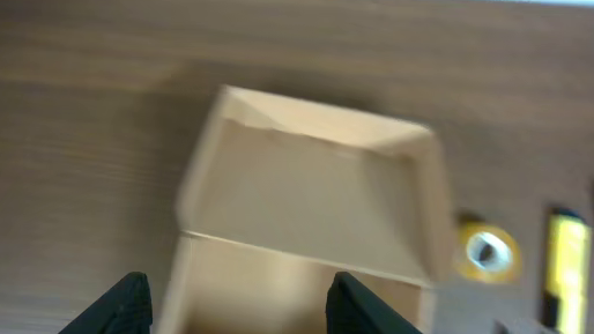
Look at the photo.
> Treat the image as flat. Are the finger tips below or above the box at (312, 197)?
Below.
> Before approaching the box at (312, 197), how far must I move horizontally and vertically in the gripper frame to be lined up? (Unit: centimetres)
Right by 5.8 cm, down by 10.4 cm.
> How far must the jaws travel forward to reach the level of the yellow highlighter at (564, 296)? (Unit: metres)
0.190 m.
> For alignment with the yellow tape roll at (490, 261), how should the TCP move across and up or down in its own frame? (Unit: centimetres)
Right by 23.9 cm, down by 18.1 cm.
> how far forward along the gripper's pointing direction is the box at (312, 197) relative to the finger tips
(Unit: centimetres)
20.9 cm.
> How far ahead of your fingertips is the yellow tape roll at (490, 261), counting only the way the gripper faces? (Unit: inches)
8.4 in.
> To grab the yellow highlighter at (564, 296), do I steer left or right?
Right.
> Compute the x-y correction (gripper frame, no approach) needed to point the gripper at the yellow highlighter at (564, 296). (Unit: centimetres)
Right by 30.4 cm, down by 20.3 cm.
